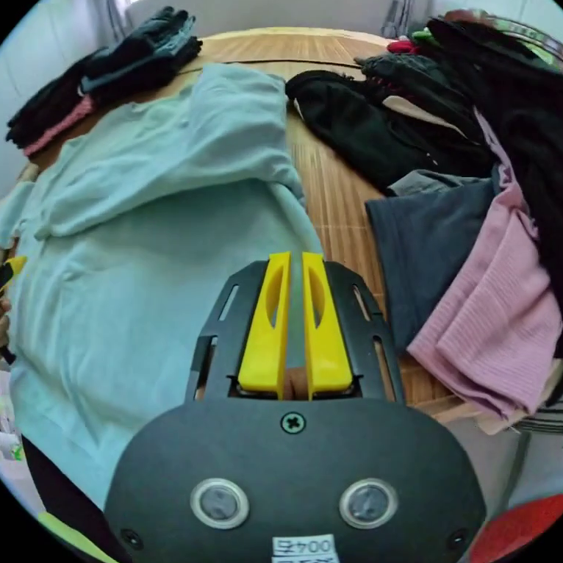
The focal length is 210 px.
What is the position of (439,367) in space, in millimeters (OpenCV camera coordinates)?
(112, 64, 114)

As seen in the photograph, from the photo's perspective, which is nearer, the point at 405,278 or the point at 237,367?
the point at 237,367

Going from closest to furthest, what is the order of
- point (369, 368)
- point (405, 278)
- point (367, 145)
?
point (369, 368)
point (405, 278)
point (367, 145)

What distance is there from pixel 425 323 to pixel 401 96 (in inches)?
12.80

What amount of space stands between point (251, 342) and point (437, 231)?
0.166m

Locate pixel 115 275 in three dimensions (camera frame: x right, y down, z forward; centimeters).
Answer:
(-15.6, -0.3, 15.8)

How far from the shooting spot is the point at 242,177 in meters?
0.160

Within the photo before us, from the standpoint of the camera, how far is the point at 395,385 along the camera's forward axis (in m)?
0.058

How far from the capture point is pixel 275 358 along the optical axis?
0.069 meters

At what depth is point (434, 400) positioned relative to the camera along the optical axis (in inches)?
4.58

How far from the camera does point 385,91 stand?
0.204 m

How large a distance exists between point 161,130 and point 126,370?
0.310m

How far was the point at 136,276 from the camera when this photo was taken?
0.512ft

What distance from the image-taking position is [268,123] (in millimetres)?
165

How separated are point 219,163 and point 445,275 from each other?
0.681 feet

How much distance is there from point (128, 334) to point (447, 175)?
1.140 feet

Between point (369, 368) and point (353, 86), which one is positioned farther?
point (353, 86)

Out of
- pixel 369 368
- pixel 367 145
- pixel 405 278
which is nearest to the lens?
pixel 369 368

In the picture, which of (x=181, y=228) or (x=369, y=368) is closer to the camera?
(x=369, y=368)

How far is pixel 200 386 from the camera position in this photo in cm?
6.5

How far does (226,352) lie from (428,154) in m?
0.290

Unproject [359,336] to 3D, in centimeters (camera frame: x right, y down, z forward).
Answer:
(2.9, 2.1, 7.3)

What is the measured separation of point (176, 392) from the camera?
0.125m
